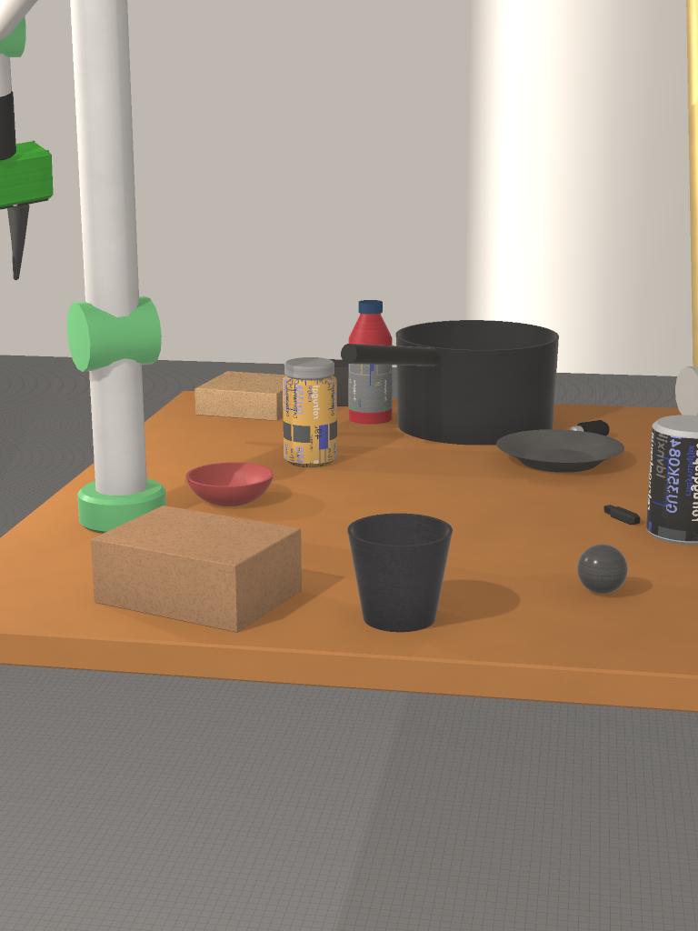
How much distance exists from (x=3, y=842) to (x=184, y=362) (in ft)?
13.094

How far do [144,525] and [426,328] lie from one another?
70.3 centimetres

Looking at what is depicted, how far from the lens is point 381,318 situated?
177.3 cm

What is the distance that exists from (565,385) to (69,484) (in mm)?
4424

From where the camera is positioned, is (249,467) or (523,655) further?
(249,467)

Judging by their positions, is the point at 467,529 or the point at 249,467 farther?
the point at 249,467

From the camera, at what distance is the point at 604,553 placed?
1.203 m

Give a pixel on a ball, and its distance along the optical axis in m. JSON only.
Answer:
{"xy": [602, 568], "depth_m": 1.197}

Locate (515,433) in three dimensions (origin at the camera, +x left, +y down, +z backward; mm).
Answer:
(-195, -38, -1667)

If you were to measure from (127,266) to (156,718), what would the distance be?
5.640ft

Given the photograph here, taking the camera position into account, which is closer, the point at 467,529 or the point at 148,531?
the point at 148,531

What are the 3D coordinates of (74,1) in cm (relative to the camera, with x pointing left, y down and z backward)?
(24.3, -41.1, -126.1)

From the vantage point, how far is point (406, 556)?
1112 millimetres

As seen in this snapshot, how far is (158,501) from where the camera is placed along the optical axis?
54.75 inches

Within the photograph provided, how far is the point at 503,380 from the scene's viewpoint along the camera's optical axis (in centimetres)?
166.8

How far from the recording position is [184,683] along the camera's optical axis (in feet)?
10.011

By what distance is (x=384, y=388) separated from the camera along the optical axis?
5.849 feet

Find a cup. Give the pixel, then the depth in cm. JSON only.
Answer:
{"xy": [399, 571], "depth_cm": 111.7}

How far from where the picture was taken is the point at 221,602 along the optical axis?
3.743ft
